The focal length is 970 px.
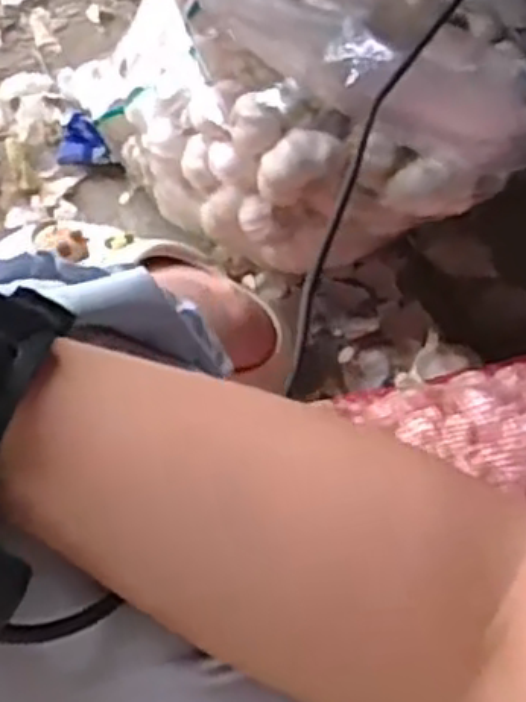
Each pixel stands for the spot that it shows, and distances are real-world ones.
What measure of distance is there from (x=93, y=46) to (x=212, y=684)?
66.8 cm

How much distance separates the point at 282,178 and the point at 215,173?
0.212 feet

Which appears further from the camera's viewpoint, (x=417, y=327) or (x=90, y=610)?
(x=417, y=327)

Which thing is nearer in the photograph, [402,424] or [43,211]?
[402,424]

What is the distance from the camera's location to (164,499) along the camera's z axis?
275 mm

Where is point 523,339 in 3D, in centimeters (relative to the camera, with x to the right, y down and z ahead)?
(21.2, -1.1, 79.7)

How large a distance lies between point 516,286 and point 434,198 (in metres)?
0.204

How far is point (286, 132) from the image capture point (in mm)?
620

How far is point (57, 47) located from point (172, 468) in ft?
2.194

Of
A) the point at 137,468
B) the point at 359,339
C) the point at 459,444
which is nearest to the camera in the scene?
the point at 137,468

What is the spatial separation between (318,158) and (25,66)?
363 mm

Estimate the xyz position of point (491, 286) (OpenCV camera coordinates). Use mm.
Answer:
(187, -54, 796)

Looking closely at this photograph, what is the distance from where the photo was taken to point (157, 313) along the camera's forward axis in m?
0.376

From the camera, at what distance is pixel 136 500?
0.903ft

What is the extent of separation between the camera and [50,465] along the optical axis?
269mm

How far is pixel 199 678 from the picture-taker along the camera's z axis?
30.2 centimetres

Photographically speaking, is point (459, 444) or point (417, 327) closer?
point (459, 444)

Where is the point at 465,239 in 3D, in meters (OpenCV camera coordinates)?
(0.167, -0.092, 0.792)

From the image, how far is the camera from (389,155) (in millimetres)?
637

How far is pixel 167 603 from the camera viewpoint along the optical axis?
28.7cm

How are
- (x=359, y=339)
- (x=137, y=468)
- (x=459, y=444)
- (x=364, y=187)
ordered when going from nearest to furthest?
(x=137, y=468), (x=459, y=444), (x=364, y=187), (x=359, y=339)

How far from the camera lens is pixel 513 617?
0.279 meters

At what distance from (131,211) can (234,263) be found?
100mm
